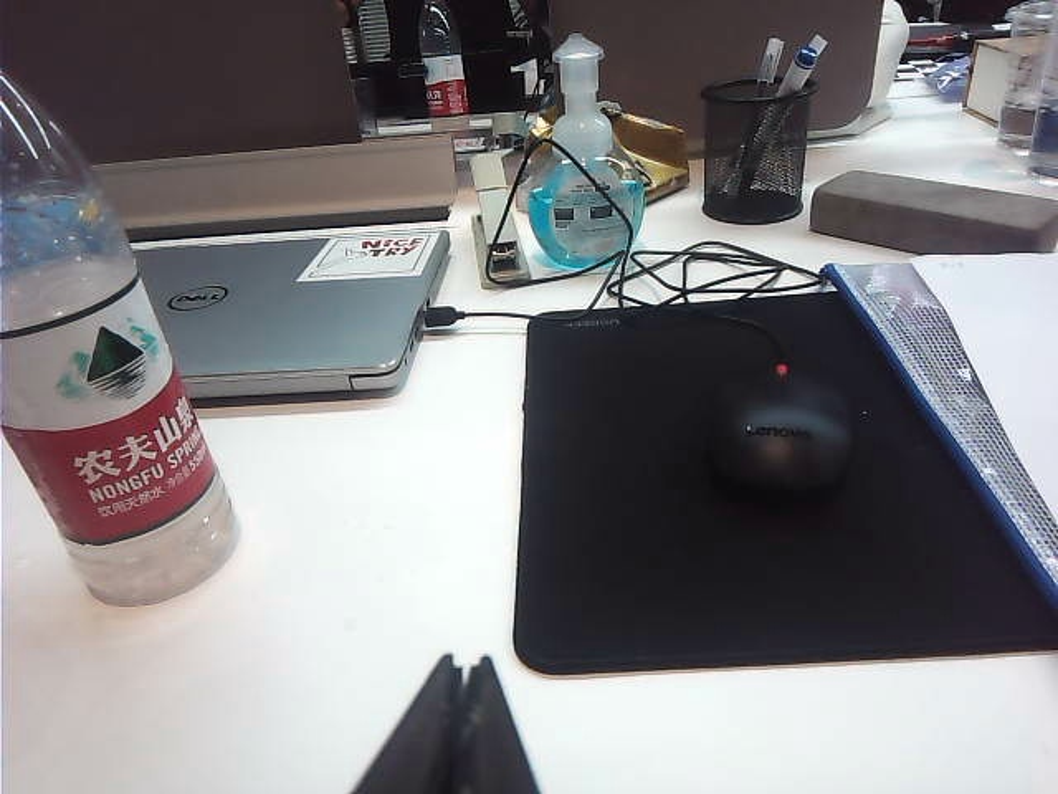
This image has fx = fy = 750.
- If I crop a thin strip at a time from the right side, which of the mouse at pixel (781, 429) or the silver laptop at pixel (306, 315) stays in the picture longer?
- the silver laptop
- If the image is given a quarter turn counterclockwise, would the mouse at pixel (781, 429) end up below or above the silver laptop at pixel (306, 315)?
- above
